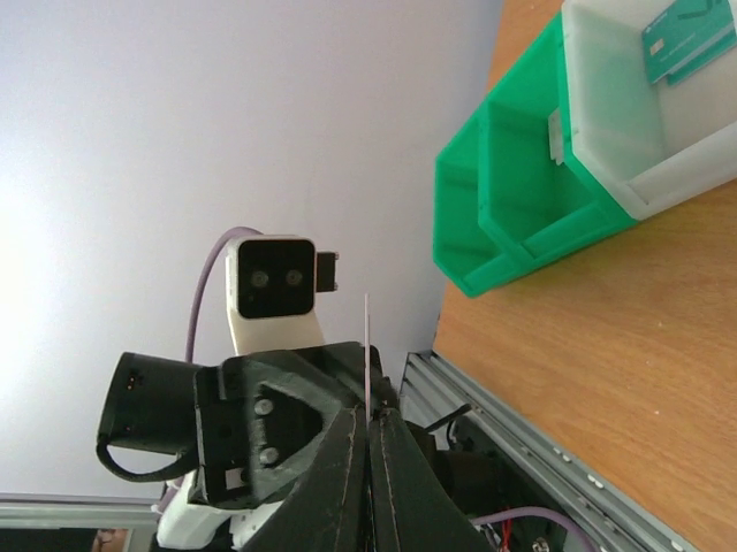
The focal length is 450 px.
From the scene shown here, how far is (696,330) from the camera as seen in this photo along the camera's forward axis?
0.291 metres

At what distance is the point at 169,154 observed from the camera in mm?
628

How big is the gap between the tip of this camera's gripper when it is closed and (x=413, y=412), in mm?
639

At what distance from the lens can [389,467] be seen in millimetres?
67

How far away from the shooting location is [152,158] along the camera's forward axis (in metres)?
0.623

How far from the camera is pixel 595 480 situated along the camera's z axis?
351mm

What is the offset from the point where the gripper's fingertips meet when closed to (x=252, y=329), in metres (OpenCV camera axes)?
(-0.058, -0.005, 0.135)

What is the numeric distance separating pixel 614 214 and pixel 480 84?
472mm

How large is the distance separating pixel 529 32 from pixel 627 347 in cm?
41.8

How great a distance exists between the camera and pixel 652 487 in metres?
0.303

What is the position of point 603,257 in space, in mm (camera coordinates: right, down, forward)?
(201, -13, 378)

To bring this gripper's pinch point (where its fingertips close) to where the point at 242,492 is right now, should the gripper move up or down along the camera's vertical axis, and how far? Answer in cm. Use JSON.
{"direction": "down", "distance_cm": 7.0}

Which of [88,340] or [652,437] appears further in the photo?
[88,340]

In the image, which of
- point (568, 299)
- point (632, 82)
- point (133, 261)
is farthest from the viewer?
point (133, 261)

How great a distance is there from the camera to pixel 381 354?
29.95 inches

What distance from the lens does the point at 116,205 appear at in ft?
2.037

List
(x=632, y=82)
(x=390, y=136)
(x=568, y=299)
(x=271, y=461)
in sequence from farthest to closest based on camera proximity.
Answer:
(x=390, y=136) > (x=568, y=299) > (x=632, y=82) > (x=271, y=461)

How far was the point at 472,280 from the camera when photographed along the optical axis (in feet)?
1.652

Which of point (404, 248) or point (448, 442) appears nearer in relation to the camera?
point (448, 442)

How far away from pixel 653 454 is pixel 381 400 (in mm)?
255

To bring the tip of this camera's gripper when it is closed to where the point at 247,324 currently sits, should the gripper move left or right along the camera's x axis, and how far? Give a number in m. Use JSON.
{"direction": "left", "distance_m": 0.060}

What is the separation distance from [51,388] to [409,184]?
0.610 meters

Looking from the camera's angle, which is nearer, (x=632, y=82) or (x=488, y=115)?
(x=632, y=82)

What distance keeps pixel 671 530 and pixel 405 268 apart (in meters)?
0.498

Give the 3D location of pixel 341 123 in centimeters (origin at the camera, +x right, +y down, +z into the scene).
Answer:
(-3.6, -22.4, 68.0)

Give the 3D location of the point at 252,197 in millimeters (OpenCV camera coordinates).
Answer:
(-165, -111, 666)

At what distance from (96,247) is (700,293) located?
0.681 metres
